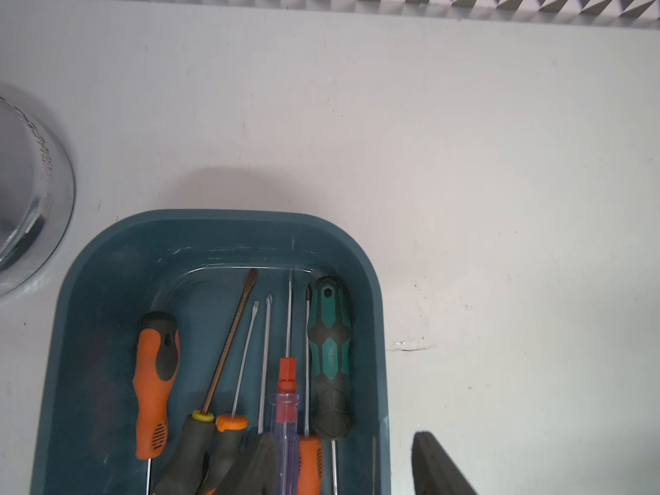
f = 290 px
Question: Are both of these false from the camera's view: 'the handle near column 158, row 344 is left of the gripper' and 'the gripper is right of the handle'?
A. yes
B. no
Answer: B

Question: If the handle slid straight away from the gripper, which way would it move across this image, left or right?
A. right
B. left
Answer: B

